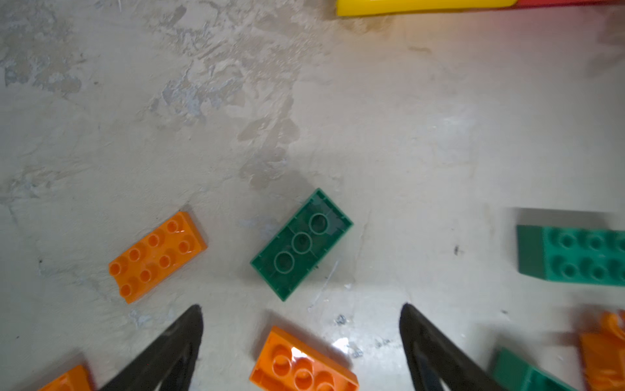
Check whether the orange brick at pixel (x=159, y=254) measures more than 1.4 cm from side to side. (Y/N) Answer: Y
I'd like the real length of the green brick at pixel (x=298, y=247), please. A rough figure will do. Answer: 6 cm
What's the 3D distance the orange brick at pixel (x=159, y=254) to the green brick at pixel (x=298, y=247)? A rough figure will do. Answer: 10 cm
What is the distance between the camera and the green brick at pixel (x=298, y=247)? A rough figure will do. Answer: 14 cm
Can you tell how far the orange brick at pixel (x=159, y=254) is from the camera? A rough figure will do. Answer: 16 cm
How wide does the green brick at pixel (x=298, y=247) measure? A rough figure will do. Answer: 3 cm
